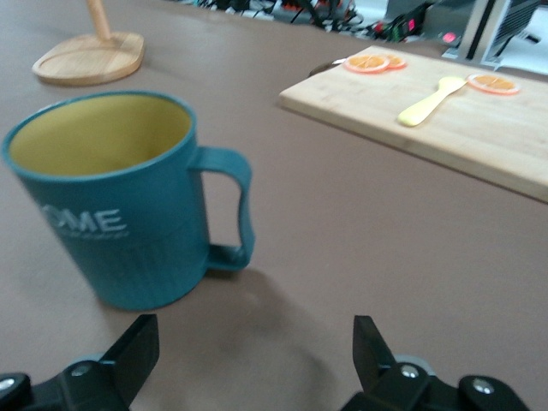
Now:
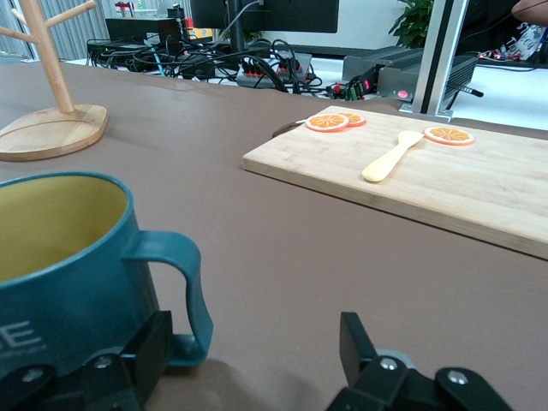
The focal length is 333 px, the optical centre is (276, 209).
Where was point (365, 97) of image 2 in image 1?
[407, 38]
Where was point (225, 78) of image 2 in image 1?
[261, 11]
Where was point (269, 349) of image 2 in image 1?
[301, 265]
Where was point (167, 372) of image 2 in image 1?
[211, 273]
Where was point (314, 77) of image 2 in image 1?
[355, 14]
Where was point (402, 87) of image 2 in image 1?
[450, 30]
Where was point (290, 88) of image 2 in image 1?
[329, 25]
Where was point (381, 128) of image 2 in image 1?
[422, 73]
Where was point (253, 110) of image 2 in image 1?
[289, 46]
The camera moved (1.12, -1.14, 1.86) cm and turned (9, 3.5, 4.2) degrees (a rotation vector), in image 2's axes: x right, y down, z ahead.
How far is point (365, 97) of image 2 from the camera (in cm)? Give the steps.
Same point in image 1: (407, 38)
Lens distortion: small
Without the rotation = (407, 38) rotated by (-9, -3.5, -4.2) degrees = (367, 95)
Disparity in x = 367 - 365 = 2 px, too small to triangulate
Depth by eye ~ 67.0 cm
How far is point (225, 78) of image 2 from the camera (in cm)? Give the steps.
Same point in image 1: (261, 11)
Lens distortion: small
Without the rotation = (261, 11) rotated by (-9, -3.5, -4.2) degrees = (231, 78)
Disparity in x = 231 - 225 = 6 px, too small to triangulate
Depth by eye ~ 81.5 cm
